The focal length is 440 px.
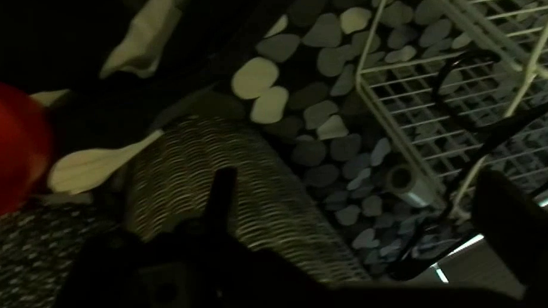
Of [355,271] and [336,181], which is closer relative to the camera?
[355,271]

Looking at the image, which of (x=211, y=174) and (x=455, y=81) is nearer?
(x=211, y=174)

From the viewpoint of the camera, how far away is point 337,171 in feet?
2.375

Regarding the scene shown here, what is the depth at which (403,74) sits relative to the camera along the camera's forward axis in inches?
24.52

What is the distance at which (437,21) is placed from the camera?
55.0 centimetres

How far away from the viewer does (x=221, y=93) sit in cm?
49.2

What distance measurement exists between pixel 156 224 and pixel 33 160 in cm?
13.2

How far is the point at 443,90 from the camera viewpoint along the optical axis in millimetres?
658

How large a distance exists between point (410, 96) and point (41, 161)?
1.567 ft

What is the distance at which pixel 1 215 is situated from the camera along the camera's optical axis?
415mm

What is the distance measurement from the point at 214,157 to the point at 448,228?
0.833m

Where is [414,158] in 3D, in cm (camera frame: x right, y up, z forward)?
(16.6, -0.5, 52.2)

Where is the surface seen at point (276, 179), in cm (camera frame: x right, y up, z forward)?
(0.2, -2.9, 49.3)

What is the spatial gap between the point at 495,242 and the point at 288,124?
449 millimetres

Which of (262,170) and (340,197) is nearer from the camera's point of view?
(262,170)

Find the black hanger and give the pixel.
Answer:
(506, 126)

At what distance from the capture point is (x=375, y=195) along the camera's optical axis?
86.4 cm

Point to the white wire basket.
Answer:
[459,8]

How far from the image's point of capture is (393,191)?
859 mm
